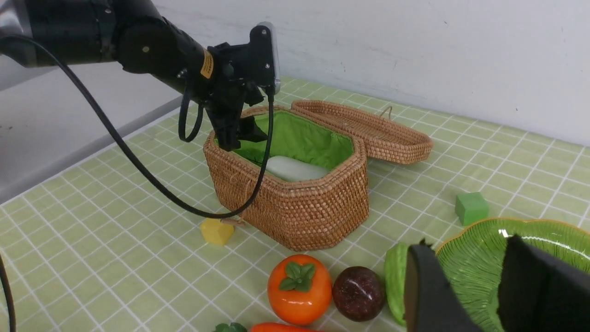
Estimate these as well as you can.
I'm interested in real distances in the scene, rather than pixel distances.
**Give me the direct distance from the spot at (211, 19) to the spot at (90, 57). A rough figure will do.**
933 mm

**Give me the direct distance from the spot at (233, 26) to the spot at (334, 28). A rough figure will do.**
361 mm

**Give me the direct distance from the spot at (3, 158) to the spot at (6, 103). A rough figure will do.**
379 mm

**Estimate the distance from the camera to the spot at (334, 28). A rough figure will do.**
976 mm

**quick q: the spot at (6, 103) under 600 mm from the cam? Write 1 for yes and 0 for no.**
0

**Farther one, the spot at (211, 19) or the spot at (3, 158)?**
The spot at (211, 19)

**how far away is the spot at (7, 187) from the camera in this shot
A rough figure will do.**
898 mm

